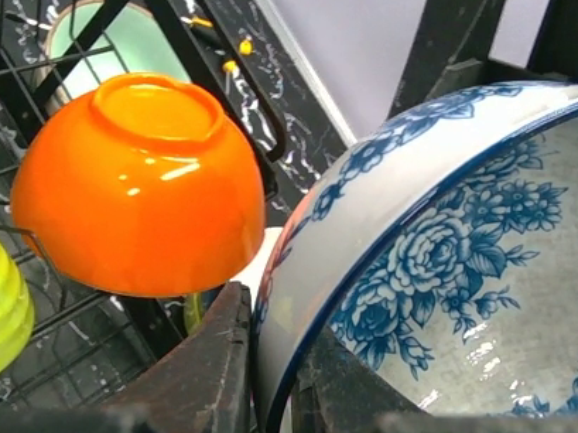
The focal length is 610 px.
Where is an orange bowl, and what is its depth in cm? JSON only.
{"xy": [136, 197], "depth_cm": 23.8}
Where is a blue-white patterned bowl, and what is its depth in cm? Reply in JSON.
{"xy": [498, 246], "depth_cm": 15.4}
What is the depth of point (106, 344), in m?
0.499
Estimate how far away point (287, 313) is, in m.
0.102
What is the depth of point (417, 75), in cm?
17.8
